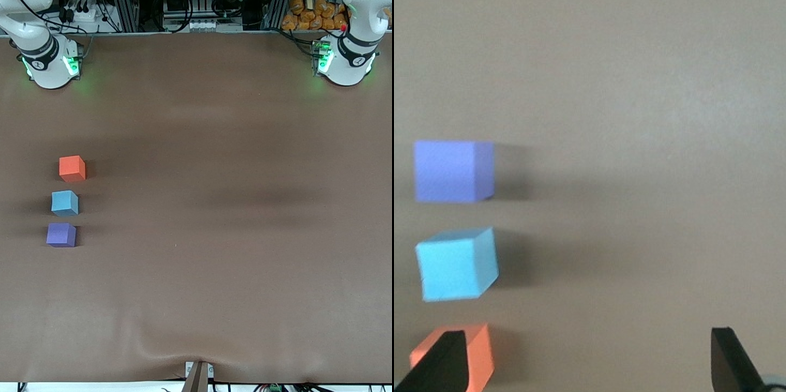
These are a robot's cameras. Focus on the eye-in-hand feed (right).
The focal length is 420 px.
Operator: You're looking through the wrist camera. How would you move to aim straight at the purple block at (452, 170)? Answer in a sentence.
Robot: Aligning the claw with the purple block at (452, 170) in the gripper's frame takes 15cm left and 5cm up.
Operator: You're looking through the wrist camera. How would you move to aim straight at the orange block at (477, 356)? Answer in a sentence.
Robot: Aligning the claw with the orange block at (477, 356) in the gripper's frame takes 14cm left and 16cm down.
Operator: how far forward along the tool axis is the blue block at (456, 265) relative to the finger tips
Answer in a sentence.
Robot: Depth-wise, along the approach, the blue block at (456, 265) lies in front of the fingers by 25cm.
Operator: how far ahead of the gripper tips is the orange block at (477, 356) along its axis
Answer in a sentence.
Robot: The gripper's remaining advance to be level with the orange block at (477, 356) is 27cm.
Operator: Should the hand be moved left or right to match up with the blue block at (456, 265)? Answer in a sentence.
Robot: From the hand's current position, the blue block at (456, 265) is to the left.
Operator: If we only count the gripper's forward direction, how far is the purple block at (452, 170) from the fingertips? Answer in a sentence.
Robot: Looking down the gripper's axis, the fingertips are behind the purple block at (452, 170) by 25cm.
